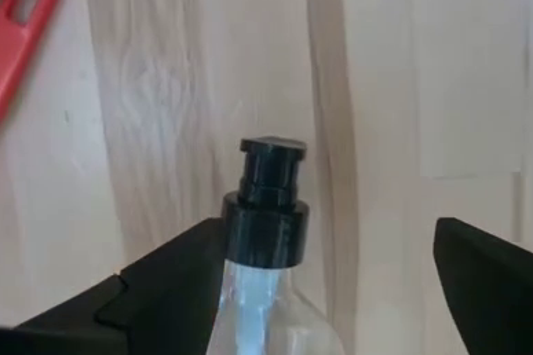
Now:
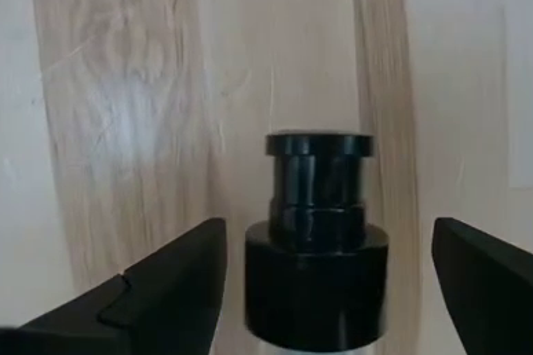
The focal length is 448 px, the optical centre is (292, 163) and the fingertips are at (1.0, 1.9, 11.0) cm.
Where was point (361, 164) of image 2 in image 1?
[297, 162]
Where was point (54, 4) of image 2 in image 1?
[108, 57]
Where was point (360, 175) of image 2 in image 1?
[296, 169]
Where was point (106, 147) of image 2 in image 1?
[143, 150]
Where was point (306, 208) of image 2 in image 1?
[260, 186]
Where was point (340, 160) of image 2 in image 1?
[285, 159]
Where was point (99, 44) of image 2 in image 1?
[138, 83]
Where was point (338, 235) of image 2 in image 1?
[279, 203]
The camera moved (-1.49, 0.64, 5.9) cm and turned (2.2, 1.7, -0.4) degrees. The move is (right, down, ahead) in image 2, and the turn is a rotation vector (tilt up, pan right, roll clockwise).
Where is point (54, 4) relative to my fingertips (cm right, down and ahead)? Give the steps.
Match in image 1: (108, 57)
Lens distortion: small
With the camera's turn undone = (108, 57) rotated by (-2.2, -1.7, 0.4) degrees = (95, 72)
Shift in y = 72 - 4 = 68 px
Pixels from centre = 72 - 163 = -91 px
Depth = (focal length * move down - pixels from centre * move ahead) / shift = (448 * 0.64 - (-91) * 5.9) / 68 = (286.72 - (-536.9)) / 68 = 823.62 / 68 = 12.1 cm
Right of the camera = (x - centre x) * depth / focal length = (54 - 292) * 12.1 / 448 = -6.4 cm
Down from the camera = (y - centre y) * depth / focal length = (4 - 163) * 12.1 / 448 = -4.3 cm
From the fingertips = (right, down, depth) - fingertips = (-6.4, -4.3, 12.1) - (1.0, 1.9, 11.0) = (-7.4, -6.2, 1.1) cm
Between the fingers? no
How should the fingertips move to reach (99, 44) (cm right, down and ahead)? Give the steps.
Match in image 1: (138, 83)
Lens distortion: small
With the camera's turn undone = (138, 83) rotated by (-2.2, -1.7, 0.4) degrees = (124, 99)
Shift in y = 99 - 44 = 55 px
Pixels from centre = 99 - 163 = -64 px
Depth = (focal length * move down - pixels from centre * move ahead) / shift = (448 * 0.64 - (-64) * 5.9) / 55 = (286.72 - (-377.6)) / 55 = 664.32 / 55 = 12.1 cm
Right of the camera = (x - centre x) * depth / focal length = (99 - 292) * 12.1 / 448 = -5.2 cm
Down from the camera = (y - centre y) * depth / focal length = (44 - 163) * 12.1 / 448 = -3.2 cm
From the fingertips = (right, down, depth) - fingertips = (-5.2, -3.2, 12.1) - (1.0, 1.9, 11.0) = (-6.2, -5.1, 1.1) cm
Between the fingers? no
